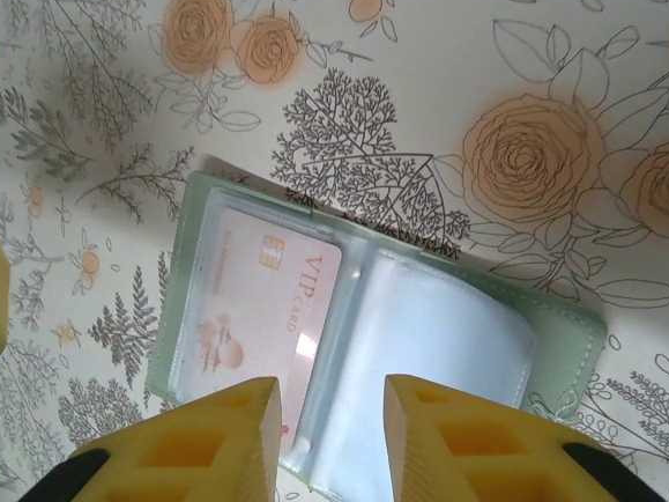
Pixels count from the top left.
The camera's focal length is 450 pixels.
Prompt: Does the extended centerline of the gripper come within 0.7 in of the card holder seen at (396, 308)? (yes/no)
Response: No.

Prompt: does the pale credit card fall within 5 in of gripper tips
(yes/no)
Response: Yes.

